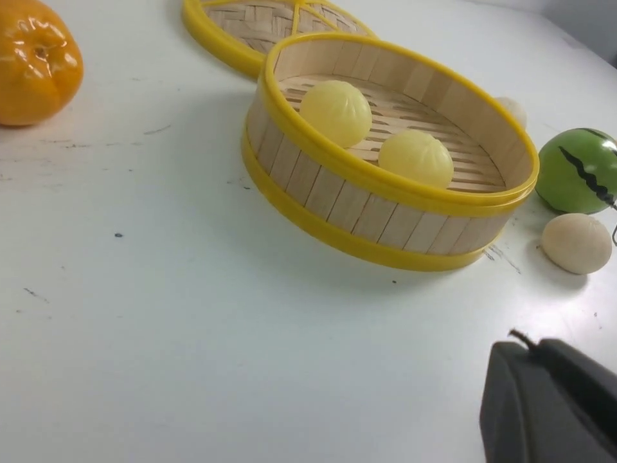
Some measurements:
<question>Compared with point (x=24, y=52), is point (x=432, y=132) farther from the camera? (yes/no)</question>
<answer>Yes.</answer>
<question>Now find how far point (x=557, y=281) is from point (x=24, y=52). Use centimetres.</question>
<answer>40.0 centimetres.</answer>
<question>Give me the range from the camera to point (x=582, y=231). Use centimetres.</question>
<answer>44.8 centimetres.</answer>
